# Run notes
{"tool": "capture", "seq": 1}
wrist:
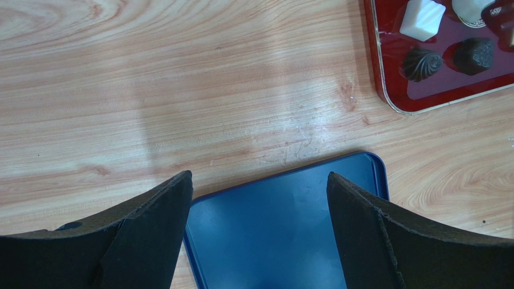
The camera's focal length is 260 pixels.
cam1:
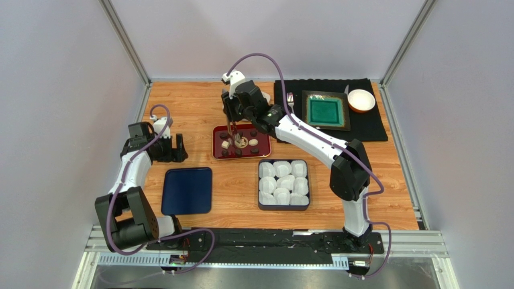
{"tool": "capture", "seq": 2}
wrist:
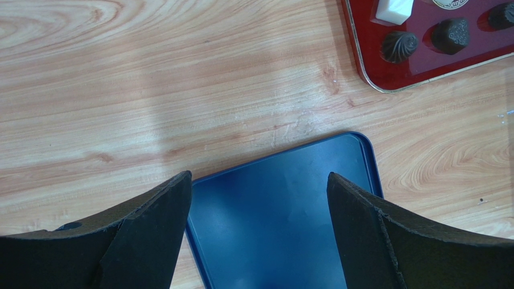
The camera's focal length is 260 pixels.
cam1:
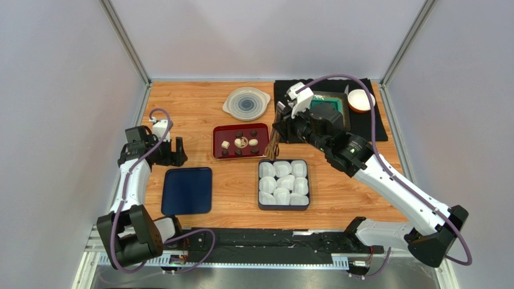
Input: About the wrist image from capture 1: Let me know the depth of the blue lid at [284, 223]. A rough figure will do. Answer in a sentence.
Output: Along the camera's viewing axis, the blue lid at [284, 223] is 24 cm out.
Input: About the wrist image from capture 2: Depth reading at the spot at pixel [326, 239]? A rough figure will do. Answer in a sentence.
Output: The camera's distance to the spot at pixel [326, 239] comes out to 26 cm.
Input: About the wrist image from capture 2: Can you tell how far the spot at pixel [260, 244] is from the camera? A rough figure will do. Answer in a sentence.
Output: Seen from the camera, the spot at pixel [260, 244] lies at a depth of 25 cm.
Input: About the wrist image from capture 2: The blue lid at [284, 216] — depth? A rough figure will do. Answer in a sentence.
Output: The z-distance from the camera to the blue lid at [284, 216] is 25 cm.
